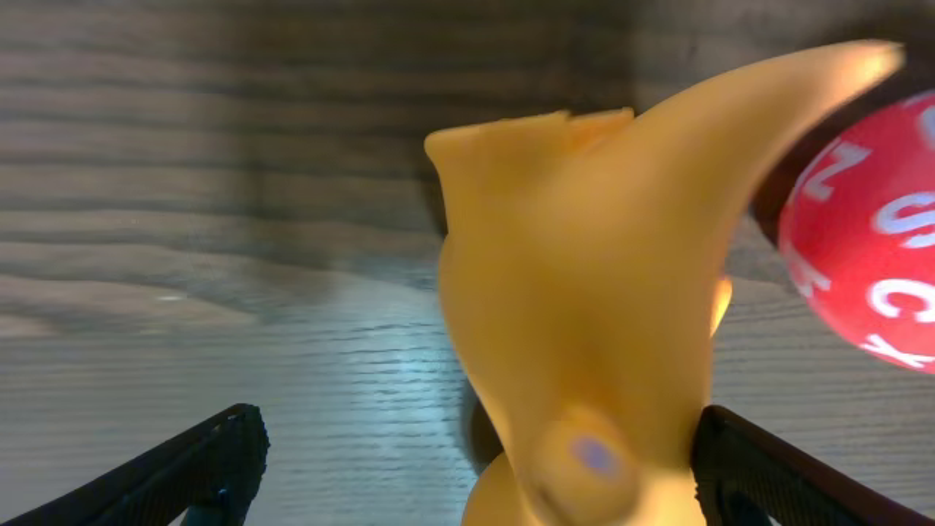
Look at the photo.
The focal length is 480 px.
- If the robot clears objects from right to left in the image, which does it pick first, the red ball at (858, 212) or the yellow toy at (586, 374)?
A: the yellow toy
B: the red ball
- B: the red ball
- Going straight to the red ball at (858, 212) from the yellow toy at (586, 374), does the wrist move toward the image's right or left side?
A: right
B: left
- A: right
